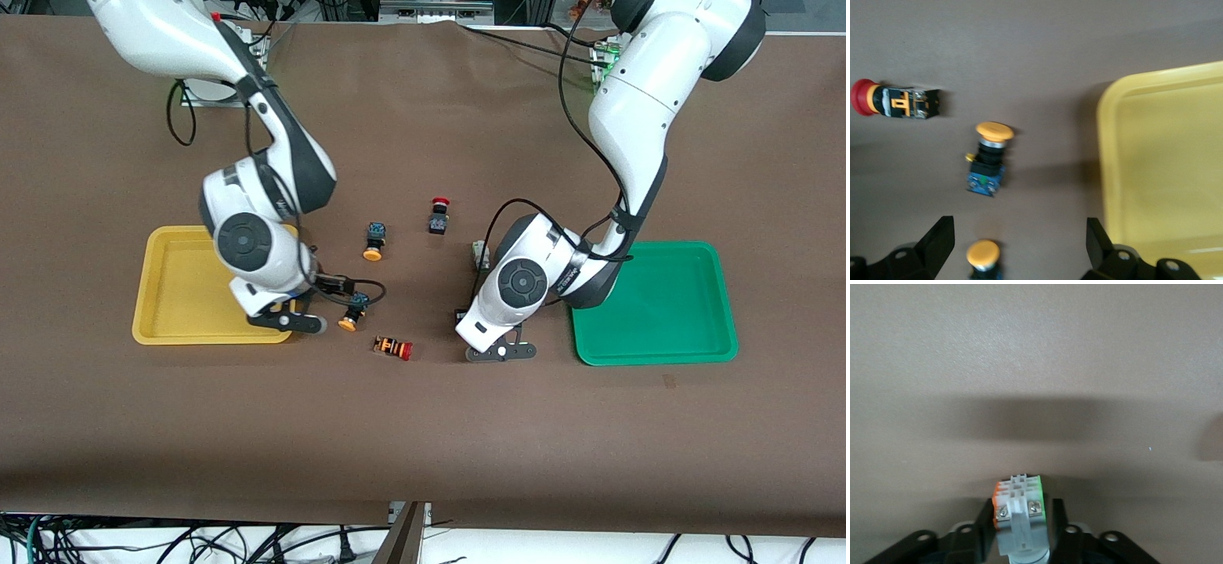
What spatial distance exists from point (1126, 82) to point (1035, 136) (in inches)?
4.33

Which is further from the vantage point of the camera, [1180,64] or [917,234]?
[917,234]

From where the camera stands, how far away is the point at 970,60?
24.0 centimetres

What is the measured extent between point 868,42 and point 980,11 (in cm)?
12.6

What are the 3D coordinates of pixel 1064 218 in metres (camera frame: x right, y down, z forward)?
(0.033, 0.099, 0.285)

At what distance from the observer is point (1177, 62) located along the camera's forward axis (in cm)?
23.2

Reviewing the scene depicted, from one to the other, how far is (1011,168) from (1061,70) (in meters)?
0.13

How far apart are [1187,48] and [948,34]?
0.25 metres

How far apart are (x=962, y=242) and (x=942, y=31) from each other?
258 mm

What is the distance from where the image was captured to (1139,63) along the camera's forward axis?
23.4 centimetres

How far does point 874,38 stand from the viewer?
238 mm

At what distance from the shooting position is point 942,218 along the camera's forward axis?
0.14 m

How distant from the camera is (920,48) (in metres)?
0.24

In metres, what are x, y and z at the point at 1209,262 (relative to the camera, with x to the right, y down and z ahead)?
(0.216, 0.153, 0.282)

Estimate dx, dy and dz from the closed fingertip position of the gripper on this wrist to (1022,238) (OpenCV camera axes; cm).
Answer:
(-1.0, 6.8, 13.1)

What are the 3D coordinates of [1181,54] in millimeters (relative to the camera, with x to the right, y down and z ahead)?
(148, -88, 230)

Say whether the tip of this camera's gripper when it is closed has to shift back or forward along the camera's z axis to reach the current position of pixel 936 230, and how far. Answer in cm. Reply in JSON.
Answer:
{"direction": "back", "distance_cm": 3.6}

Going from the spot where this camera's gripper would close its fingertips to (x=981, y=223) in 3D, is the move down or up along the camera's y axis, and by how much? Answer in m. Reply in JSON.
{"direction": "down", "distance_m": 0.047}

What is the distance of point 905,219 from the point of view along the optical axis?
0.963ft

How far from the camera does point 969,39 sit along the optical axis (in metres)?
0.23

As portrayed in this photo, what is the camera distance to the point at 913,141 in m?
0.27

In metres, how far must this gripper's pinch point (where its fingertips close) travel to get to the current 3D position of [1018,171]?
0.11

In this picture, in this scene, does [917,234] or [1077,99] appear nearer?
[1077,99]

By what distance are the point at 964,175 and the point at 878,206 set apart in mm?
126
